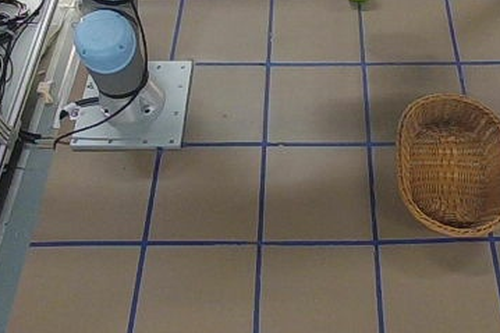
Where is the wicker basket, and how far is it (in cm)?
(456, 163), 112.8 cm
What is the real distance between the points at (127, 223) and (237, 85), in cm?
42.1
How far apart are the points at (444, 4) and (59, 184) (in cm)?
106.8
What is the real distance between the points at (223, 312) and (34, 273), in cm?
39.3
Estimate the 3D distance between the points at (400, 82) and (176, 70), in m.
0.55
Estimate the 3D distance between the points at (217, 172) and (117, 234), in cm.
24.7
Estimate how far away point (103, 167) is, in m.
1.15
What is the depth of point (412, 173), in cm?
111.7
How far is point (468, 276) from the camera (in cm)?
102.6
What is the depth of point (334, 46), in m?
1.33
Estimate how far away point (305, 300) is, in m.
1.00
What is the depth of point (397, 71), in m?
1.28
